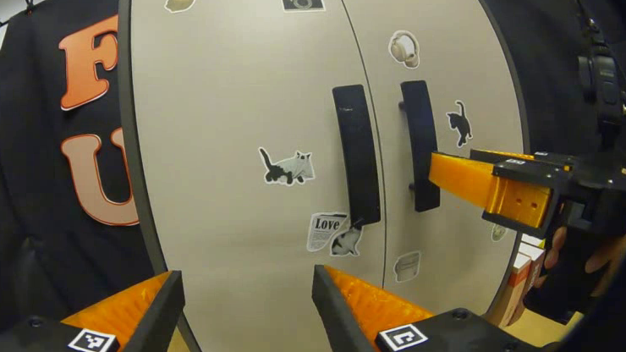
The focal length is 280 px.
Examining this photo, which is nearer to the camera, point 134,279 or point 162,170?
point 162,170

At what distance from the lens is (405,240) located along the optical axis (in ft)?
1.034

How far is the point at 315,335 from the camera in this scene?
328 millimetres

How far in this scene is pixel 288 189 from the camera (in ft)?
0.907

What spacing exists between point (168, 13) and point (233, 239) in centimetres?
30.1

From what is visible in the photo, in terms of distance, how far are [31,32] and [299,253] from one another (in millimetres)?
1107

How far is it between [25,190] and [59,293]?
399mm

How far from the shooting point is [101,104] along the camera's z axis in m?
0.533

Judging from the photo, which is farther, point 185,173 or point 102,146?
point 102,146

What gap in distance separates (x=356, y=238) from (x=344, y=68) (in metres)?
0.208

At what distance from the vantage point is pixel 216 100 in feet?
0.816

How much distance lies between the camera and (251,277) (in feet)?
0.952

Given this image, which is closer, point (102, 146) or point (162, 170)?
point (162, 170)

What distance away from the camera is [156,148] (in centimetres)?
24.5

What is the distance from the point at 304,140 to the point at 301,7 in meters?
0.169

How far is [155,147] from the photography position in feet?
0.803

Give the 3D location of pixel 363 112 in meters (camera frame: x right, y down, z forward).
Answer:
(0.048, -0.064, 0.238)

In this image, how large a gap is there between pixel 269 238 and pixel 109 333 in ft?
0.722

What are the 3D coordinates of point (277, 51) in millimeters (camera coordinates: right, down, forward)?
(-31, -145, 249)

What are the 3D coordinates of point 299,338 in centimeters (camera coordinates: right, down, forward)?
(0.0, 26.6, 32.5)

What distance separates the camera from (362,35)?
0.259 metres
